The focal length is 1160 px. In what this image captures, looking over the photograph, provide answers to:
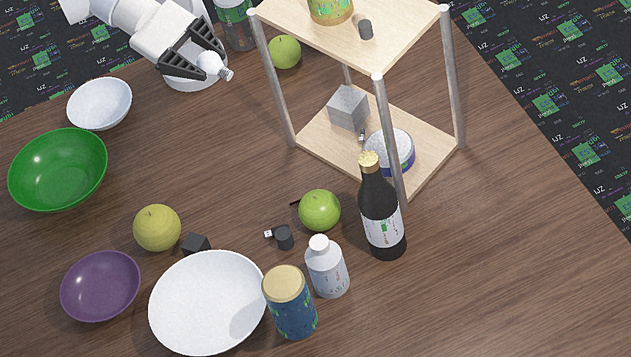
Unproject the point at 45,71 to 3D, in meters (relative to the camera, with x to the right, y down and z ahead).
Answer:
(-0.747, -0.297, 3.200)

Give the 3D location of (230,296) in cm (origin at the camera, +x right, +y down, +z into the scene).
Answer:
(-13.6, 18.8, 184.7)

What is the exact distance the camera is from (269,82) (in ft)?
6.170

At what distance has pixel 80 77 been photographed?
315.9 cm

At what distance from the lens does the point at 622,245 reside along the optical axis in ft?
5.840

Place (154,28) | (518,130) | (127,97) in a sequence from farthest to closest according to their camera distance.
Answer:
(127,97) > (518,130) > (154,28)

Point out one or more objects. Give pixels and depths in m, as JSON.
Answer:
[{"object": "bulb", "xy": [213, 65], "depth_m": 1.643}, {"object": "block", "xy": [348, 108], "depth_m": 1.963}]

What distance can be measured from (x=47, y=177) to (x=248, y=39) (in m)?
0.444

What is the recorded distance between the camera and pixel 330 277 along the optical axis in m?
1.768

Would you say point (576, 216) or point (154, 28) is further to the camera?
point (576, 216)

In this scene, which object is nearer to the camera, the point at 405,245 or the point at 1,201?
the point at 405,245

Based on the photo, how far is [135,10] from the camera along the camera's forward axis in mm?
1658

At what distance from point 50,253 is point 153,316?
26.7 centimetres

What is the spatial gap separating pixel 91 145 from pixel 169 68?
464 millimetres

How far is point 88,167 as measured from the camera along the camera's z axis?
2.062m

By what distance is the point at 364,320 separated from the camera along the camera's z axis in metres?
1.781

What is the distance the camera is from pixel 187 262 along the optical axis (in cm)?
186.0

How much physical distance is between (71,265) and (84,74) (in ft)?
4.306
